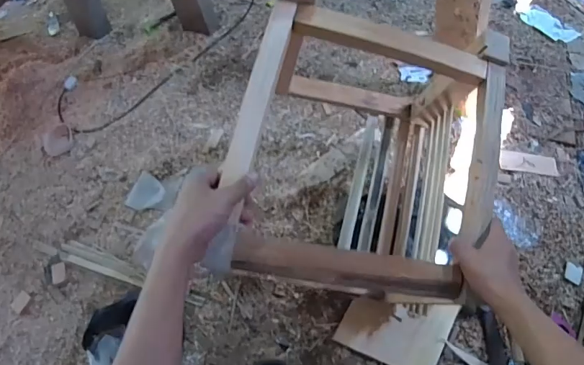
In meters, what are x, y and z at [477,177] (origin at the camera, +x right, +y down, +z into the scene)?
(0.230, -0.009, 0.520)

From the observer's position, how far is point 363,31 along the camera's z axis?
0.559 metres

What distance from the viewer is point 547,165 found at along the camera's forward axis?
96.9 cm

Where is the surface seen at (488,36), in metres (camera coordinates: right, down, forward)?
(0.268, -0.210, 0.553)

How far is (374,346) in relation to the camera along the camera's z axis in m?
0.768

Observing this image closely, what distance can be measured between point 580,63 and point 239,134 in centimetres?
121.5

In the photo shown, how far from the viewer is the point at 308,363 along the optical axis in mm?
785

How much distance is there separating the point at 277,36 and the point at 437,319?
1.853ft

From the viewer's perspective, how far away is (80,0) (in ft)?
4.288

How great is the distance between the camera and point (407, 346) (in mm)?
756

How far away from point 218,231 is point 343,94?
20.06 inches

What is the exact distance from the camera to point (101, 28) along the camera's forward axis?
1.378 metres

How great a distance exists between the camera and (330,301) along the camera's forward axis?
0.823 meters

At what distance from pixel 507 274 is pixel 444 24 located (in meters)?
0.610

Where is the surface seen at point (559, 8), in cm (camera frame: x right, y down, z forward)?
(97.0, -67.7, 134.2)

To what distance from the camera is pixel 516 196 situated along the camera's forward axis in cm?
93.6
